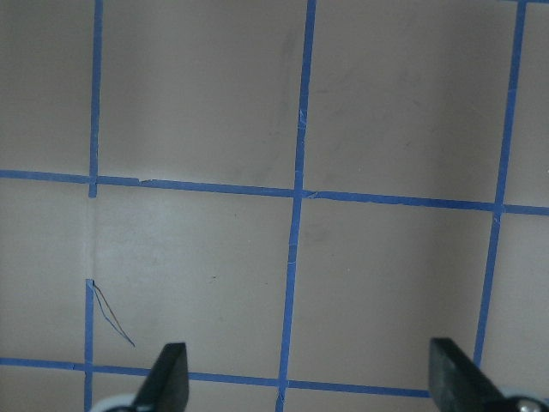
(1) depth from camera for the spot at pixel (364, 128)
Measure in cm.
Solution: 46.6 cm.
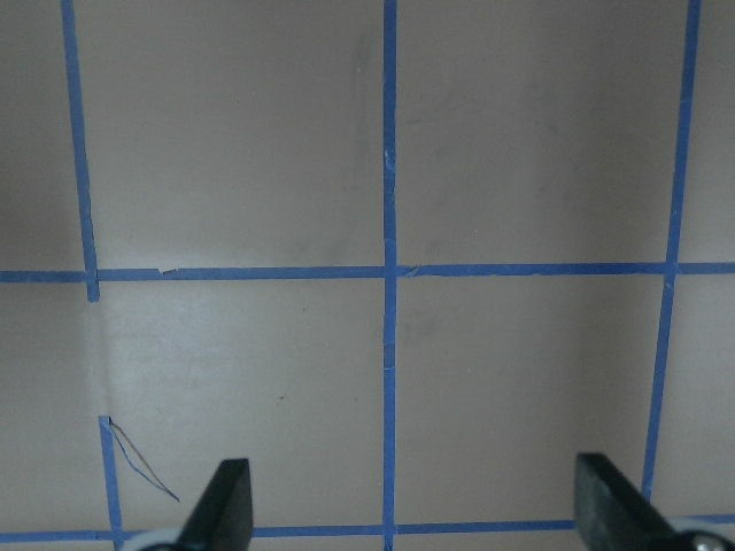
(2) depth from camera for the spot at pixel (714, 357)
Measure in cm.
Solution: 47.1 cm.
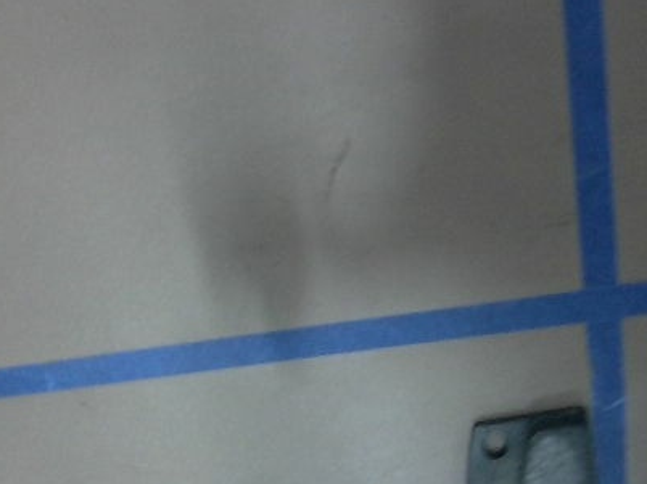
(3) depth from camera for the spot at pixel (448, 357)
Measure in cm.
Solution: 22.1 cm.
